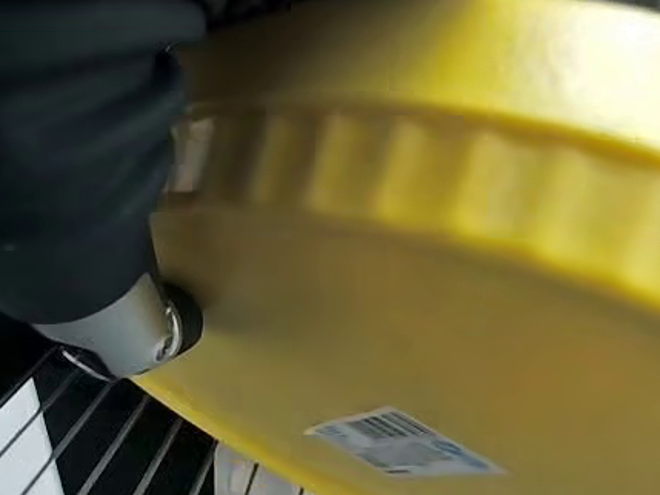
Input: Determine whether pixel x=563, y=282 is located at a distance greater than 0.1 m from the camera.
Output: no
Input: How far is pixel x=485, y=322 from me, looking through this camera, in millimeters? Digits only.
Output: 95
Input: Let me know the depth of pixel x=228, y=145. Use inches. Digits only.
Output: 3.1
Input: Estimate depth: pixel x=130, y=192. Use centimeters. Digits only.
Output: 6.7
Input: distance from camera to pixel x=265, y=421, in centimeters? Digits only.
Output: 19.3
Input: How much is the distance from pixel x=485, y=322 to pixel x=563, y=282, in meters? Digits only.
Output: 0.031
